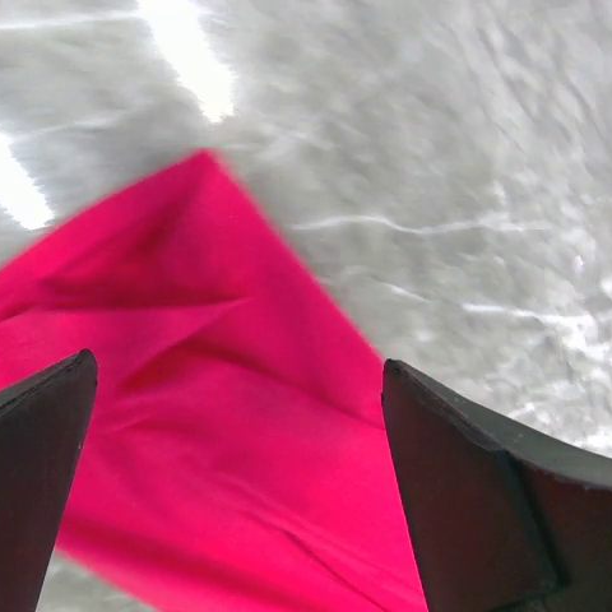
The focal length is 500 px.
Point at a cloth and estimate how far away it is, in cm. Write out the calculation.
Pixel: (235, 490)
Edges: (69, 555), (351, 325)
Apparent size = √((351 - 69)² + (555 - 325)²) = 364 px
Actual size ≈ 19.3 cm
Distance from the camera = focal length · actual size / apparent size = 500 · 19.3 / 364 = 26.5 cm
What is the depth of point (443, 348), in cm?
26.4
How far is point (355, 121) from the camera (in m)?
0.212
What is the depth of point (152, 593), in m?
0.282
